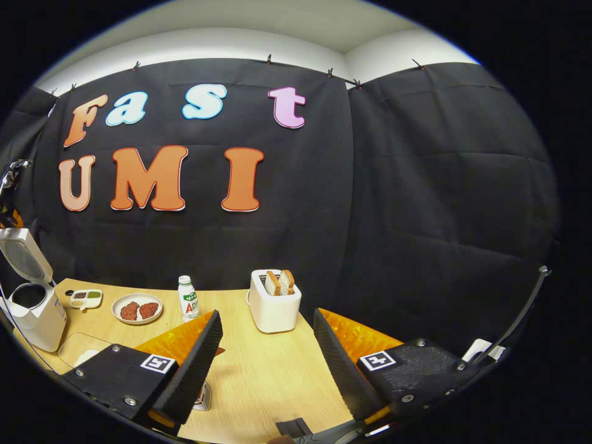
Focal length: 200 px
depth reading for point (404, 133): 30.8 in
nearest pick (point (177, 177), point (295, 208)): Point (177, 177)
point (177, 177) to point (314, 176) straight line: 24.7 in
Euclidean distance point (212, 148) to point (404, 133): 35.3 in
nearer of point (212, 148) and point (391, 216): Point (212, 148)
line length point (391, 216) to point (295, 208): 18.3 in
